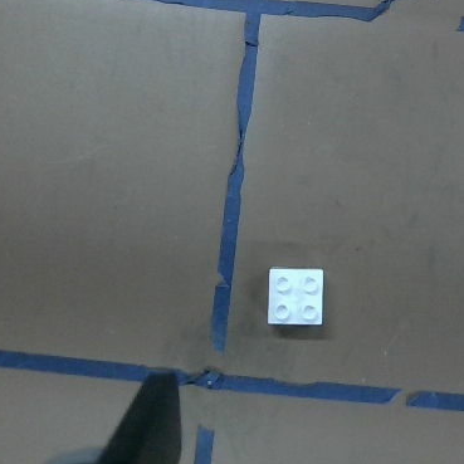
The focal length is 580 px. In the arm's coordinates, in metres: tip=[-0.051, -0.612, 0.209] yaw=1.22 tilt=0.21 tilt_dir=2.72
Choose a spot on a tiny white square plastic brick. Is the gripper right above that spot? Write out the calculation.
Tiny white square plastic brick: at (296, 288)
Spot straight below the gripper: (327, 308)
Error right in the picture ≈ -0.020 m
Error up in the picture ≈ 0.014 m
Picture right, in the arm's axes = (cos(yaw), sin(yaw)) = (cos(1.22), sin(1.22)) = (0.344, 0.939)
Picture up, in the arm's axes = (-sin(yaw), cos(yaw)) = (-0.939, 0.344)
Move = error right · picture right + error up · picture up = -0.020 · (0.344, 0.939) + 0.014 · (-0.939, 0.344) = (-0.020, -0.014) m
Target = tip + move = (-0.051, -0.612) + (-0.020, -0.014) = (-0.071, -0.626) m
Distance to move = √((-0.020)² + (-0.014)²) = 0.024 m
Lined up (within 0.02 m)? 0.024 ≥ 0.02, so no
